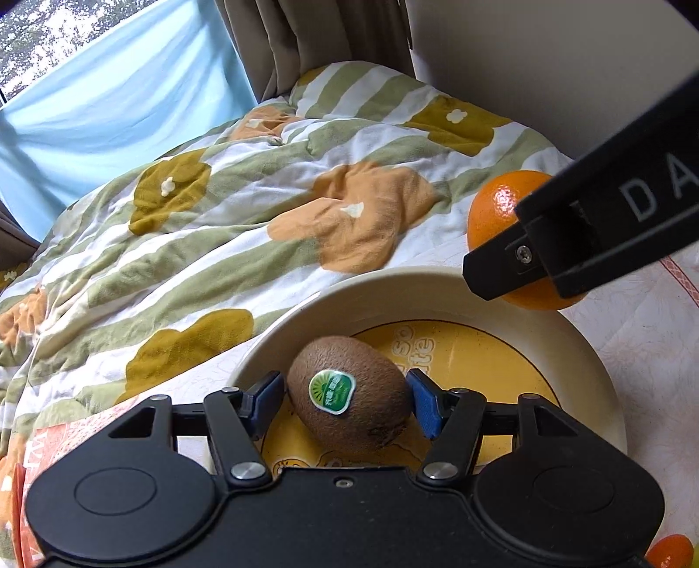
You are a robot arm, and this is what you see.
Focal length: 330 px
The physical width of the kiwi comes out to 5.6cm.
The kiwi at (x=349, y=394) and the plate at (x=580, y=350) sit about 11.6cm from each other.
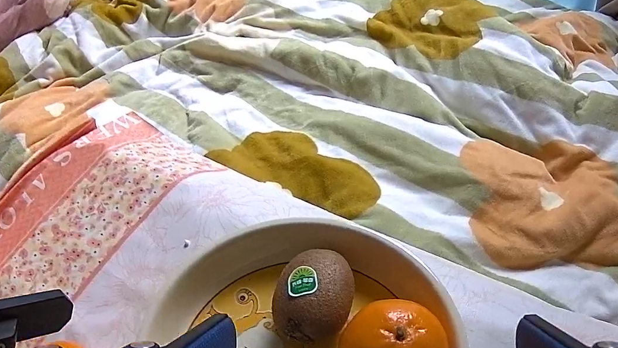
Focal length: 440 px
The physical width of the brown kiwi comes out to 4.7cm.
The brown kiwi at (x=314, y=295) and the cream bowl at (x=182, y=280) sit about 9.5cm from each other.
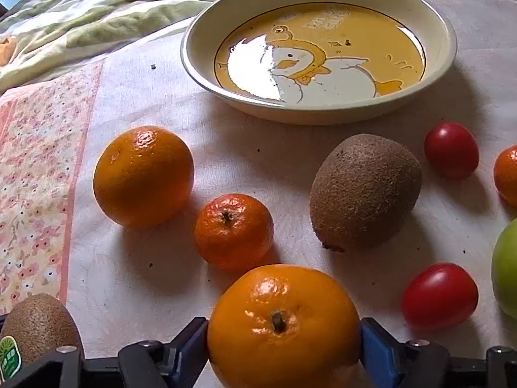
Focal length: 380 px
The physical width of the small mandarin comes out to 3.8cm.
The small mandarin at (x=233, y=231) and the quilt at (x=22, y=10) sit about 133.2cm from each other.
